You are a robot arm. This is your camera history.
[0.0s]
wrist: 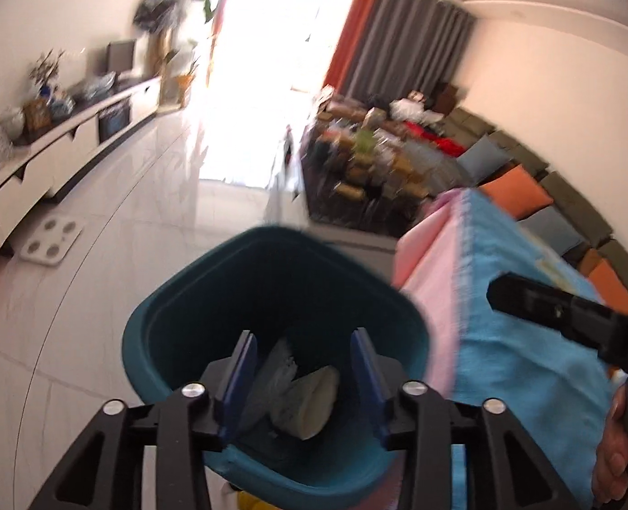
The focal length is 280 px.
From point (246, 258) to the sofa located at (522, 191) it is 200.3cm.
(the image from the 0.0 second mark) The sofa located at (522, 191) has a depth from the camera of 147.6cm.
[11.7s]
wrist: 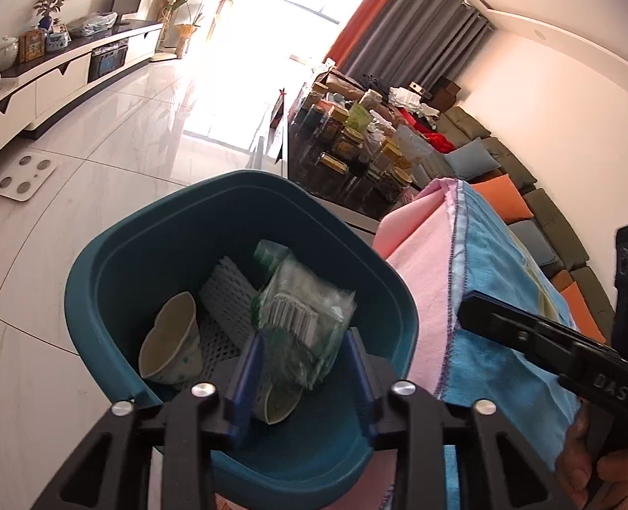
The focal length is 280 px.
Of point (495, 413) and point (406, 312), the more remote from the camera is point (406, 312).
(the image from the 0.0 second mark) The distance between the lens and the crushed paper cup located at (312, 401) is 27.6cm.
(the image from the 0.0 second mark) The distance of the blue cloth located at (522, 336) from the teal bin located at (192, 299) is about 25.4cm.
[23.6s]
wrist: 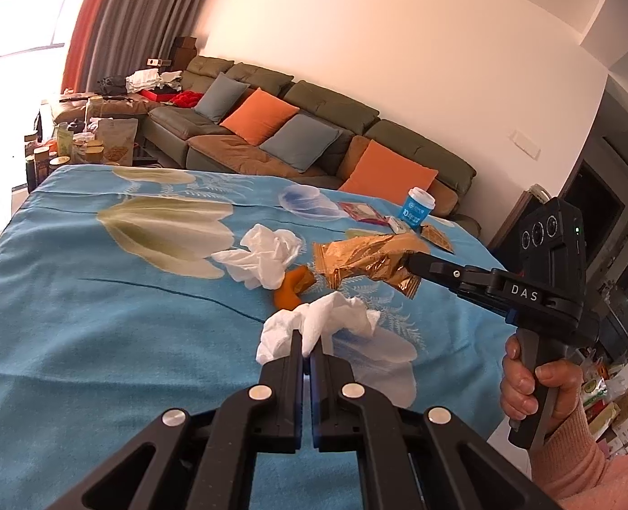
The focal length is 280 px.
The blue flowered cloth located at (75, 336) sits 12.0cm from the camera.
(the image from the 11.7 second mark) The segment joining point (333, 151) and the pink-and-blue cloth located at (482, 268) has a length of 83.2cm.
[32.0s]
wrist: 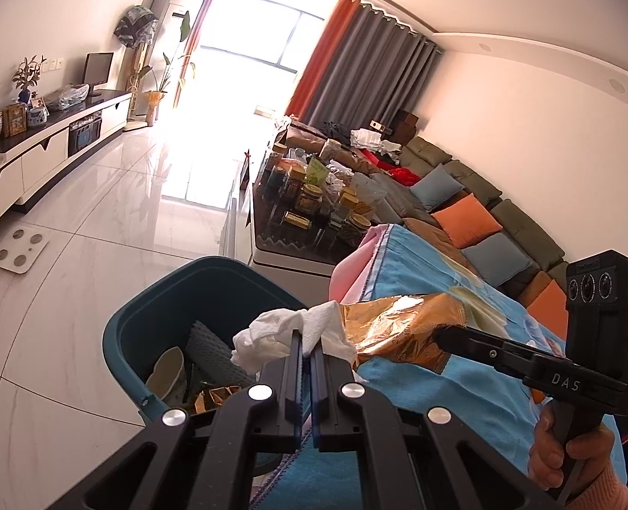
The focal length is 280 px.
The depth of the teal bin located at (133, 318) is 21.3cm.
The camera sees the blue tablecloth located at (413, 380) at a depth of 22.3cm.
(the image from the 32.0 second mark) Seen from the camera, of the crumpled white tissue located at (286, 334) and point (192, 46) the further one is point (192, 46).
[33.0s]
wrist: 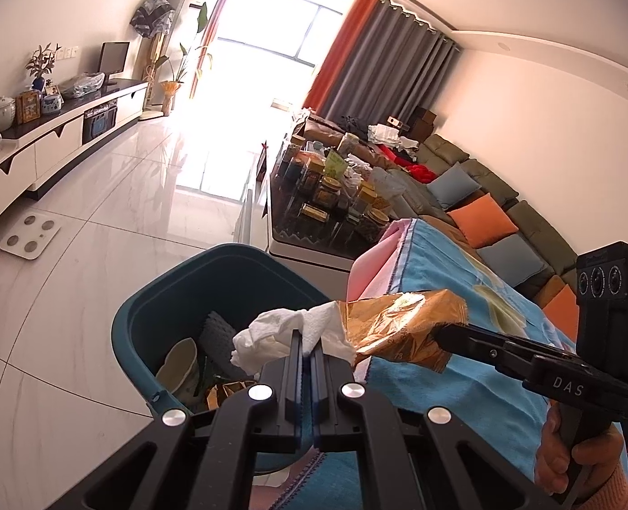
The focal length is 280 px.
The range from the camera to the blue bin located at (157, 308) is 21.7cm.
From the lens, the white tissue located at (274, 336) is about 11.4cm away.
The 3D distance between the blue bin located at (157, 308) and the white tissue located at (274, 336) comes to 16.2cm.
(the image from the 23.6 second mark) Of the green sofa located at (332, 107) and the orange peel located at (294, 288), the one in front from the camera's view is the orange peel.
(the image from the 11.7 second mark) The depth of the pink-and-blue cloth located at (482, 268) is 19.9cm.
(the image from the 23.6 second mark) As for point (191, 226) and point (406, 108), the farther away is point (406, 108).
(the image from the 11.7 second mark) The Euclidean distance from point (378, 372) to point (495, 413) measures 4.1cm.
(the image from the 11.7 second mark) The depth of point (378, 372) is 8.3cm.
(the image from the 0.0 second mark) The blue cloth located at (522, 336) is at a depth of 16.0cm.
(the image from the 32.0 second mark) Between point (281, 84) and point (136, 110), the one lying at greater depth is point (281, 84).
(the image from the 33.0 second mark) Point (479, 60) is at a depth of 234.3cm.
